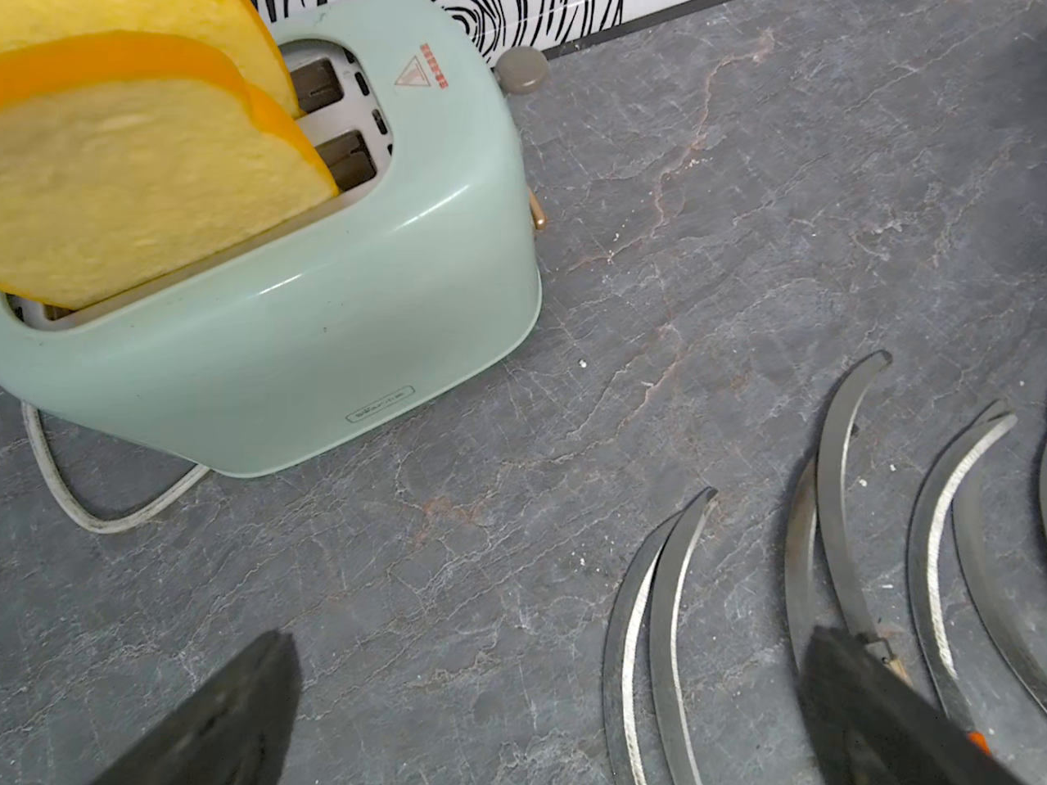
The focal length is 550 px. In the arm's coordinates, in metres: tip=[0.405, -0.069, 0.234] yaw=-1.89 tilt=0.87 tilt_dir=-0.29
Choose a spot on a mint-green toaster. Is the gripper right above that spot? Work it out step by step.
Mint-green toaster: pixel (304, 336)
Where the gripper would land: (564, 604)
Error right in the picture ≈ -0.102 m
Error up in the picture ≈ 0.097 m
Picture right, in the arm's axes = (cos(yaw), sin(yaw)) = (cos(-1.89), sin(-1.89)) = (-0.314, -0.949)
Picture up, in the arm's axes = (-sin(yaw), cos(yaw)) = (0.949, -0.314)
Move = error right * picture right + error up * picture up = -0.102 * (-0.314, -0.949) + 0.097 * (0.949, -0.314) = (0.124, 0.066) m
Target = tip + move = (0.405, -0.069) + (0.124, 0.066) = (0.529, -0.003) m
Distance to move = sqrt(0.124^2 + 0.066^2) = 0.140 m
Lined up (within 0.02 m)? 0.140 >= 0.02, so no
